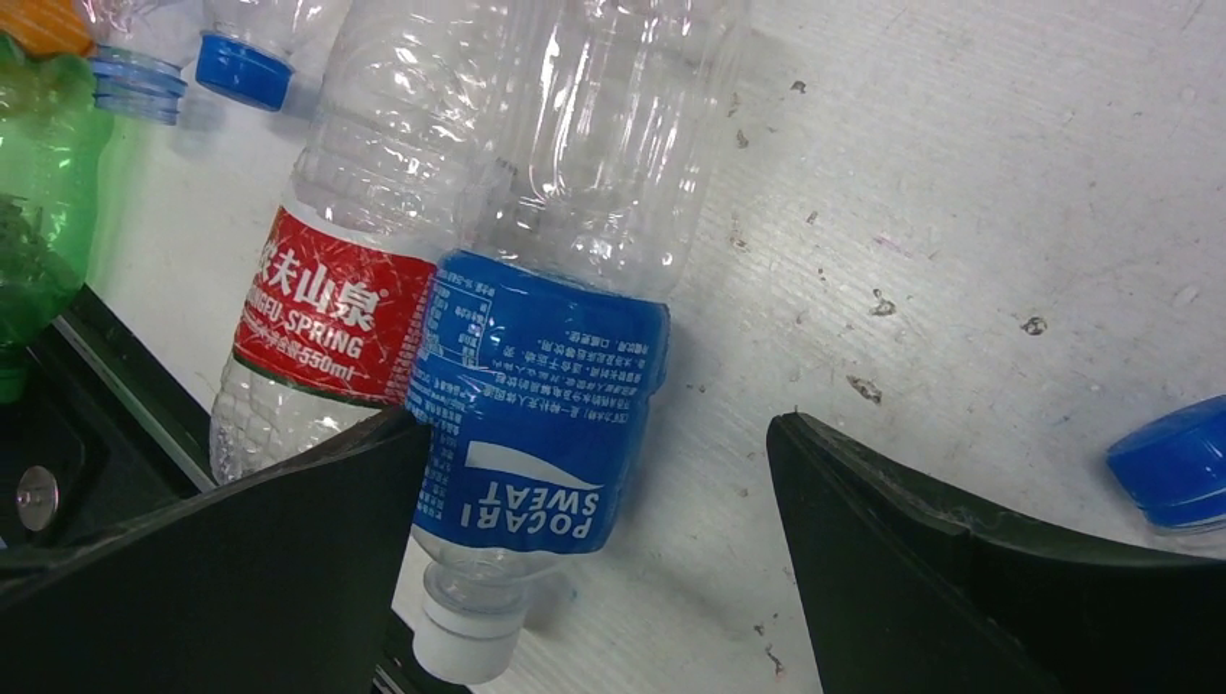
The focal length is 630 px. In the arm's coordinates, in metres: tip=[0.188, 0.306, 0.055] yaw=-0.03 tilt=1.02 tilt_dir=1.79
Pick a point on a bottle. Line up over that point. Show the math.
Bottle: at (538, 375)
Going straight down, the gripper lands at: (595, 423)
Offset right in the image: about -0.008 m
Offset up in the image: about 0.012 m
Image right, in the arm's axes = (cos(yaw), sin(yaw)) = (cos(-0.03), sin(-0.03)) = (1.000, -0.030)
Image up, in the arm's axes = (-sin(yaw), cos(yaw)) = (0.030, 1.000)
Move = offset right * image right + offset up * image up = -0.008 * (1.000, -0.030) + 0.012 * (0.030, 1.000) = (-0.008, 0.012) m
Goal = tip + move = (0.188, 0.306) + (-0.008, 0.012) = (0.180, 0.318) m
Length of the move = sqrt((-0.008)^2 + 0.012^2) = 0.014 m
Lined up already (within 0.02 m)? 0.014 < 0.02, so yes
